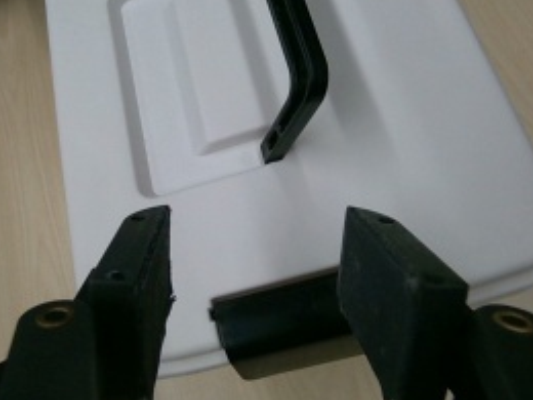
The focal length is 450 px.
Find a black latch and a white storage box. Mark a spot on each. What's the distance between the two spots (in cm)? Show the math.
Black latch: at (281, 325), depth ~ 15.2 cm
White storage box: at (417, 146), depth ~ 15.9 cm
Gap in the image plane ~ 7.9 cm
Depth gap = 15.9 - 15.2 = 0.7 cm
Straight-line distance = sqrt(gap in the image plane**2 + depth gap**2) = sqrt(7.9**2 + 0.7**2) = 7.9 cm
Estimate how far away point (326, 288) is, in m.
0.15
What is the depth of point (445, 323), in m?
0.07
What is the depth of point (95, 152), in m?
0.19
